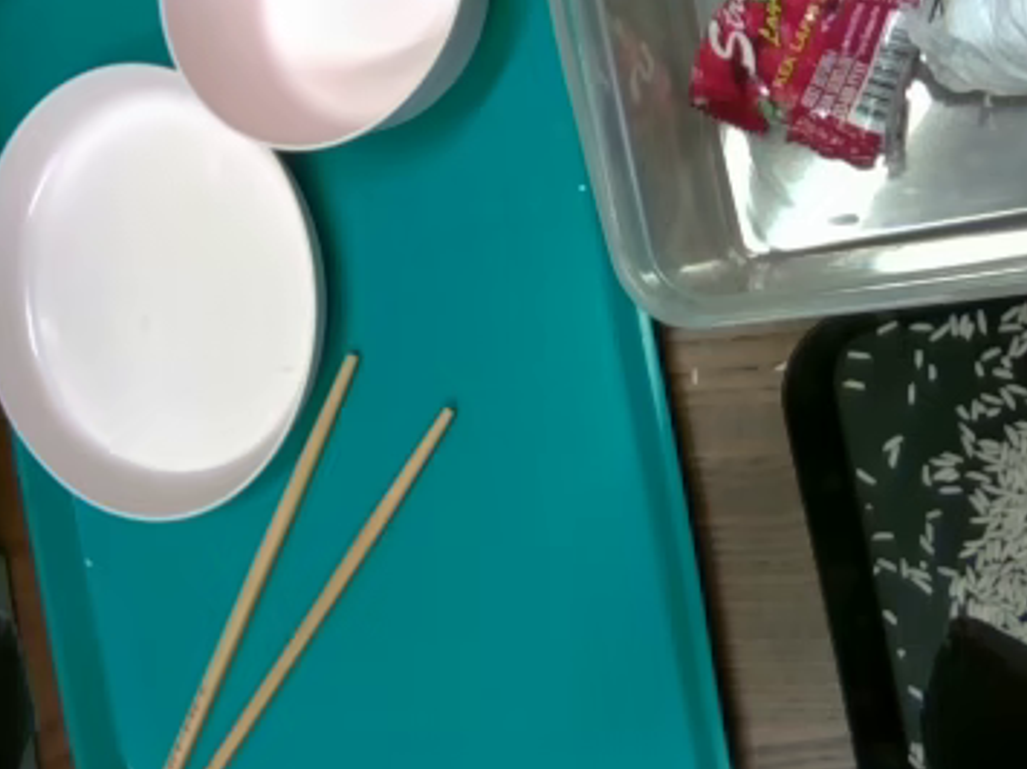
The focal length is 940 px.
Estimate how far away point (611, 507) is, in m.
0.323
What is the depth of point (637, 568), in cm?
32.0
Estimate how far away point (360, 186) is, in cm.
35.7
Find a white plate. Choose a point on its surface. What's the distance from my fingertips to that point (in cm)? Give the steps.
Where the fingertips would meet: pixel (470, 666), depth ≈ 9.5 cm
White plate: pixel (143, 252), depth ≈ 40.1 cm
Forward = object depth - fingertip depth = 40.1 - 9.5 = 30.6 cm
Right of the fingertips ≈ -14.0 cm
Down from the fingertips ≈ -6.5 cm
Straight-line distance = √(forward² + right² + down²) = √(30.6² + (-14.0)² + (-6.5)²) = 34.3 cm
